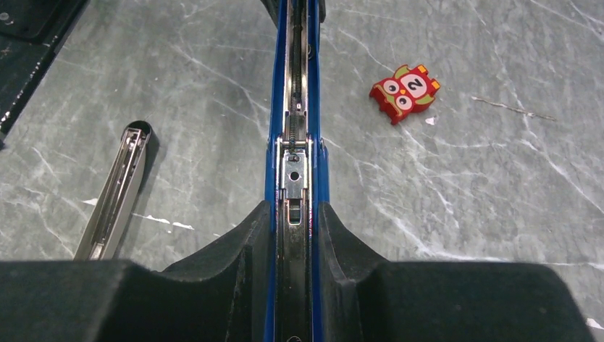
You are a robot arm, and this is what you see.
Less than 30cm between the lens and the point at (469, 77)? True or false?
false
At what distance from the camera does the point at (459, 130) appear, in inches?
About 14.1in.
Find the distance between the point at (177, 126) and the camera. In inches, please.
The depth is 13.4in.
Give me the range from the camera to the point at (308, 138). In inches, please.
Around 5.7in.
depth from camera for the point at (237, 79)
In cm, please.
Close to 36.3cm.
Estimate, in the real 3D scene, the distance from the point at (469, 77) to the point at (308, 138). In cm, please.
The distance is about 33.0cm.
